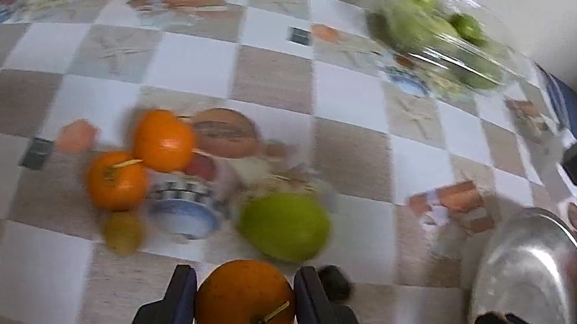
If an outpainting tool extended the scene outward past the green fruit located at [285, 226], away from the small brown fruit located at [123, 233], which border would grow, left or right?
Right.
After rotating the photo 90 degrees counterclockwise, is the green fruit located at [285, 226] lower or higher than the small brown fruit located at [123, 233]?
Higher.
